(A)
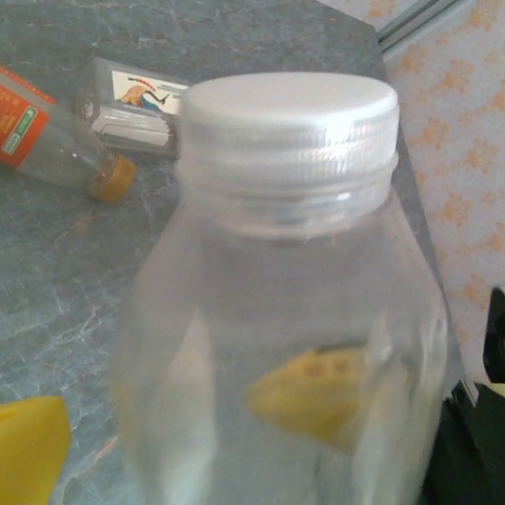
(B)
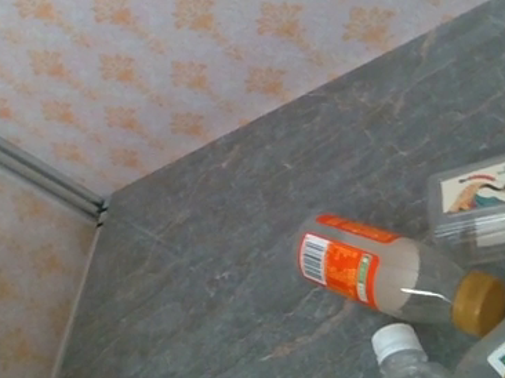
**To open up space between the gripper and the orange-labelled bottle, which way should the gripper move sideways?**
left

